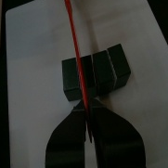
**How far into the scene is the roll at pixel 98,71, counting from the camera?
1) 17 cm
2) 28 cm**
1) 17 cm

**At what distance from the camera does the spot at pixel 98,57 appear?
1) 17 cm
2) 35 cm**
1) 17 cm

**the depth at the spot at pixel 31,2?
1) 18 cm
2) 13 cm
3) 38 cm
4) 26 cm**
4) 26 cm

**How far is the spot at pixel 58,117 from where the picture was taken?
1) 19 cm
2) 9 cm**
1) 19 cm

**nearer the camera? the spot at pixel 88,120 or the spot at pixel 4,140
1) the spot at pixel 88,120
2) the spot at pixel 4,140**
1) the spot at pixel 88,120

**What's the distance from my viewpoint to the spot at pixel 60,0?
1) 5 cm
2) 12 cm
3) 25 cm**
3) 25 cm

**What depth would a depth sensor at the camera report for the spot at pixel 144,85?
1) 34 cm
2) 19 cm**
2) 19 cm

**What's the distance between the spot at pixel 144,85 and the roll at pixel 98,71?
1) 6 cm
2) 4 cm
3) 1 cm
4) 2 cm**
1) 6 cm

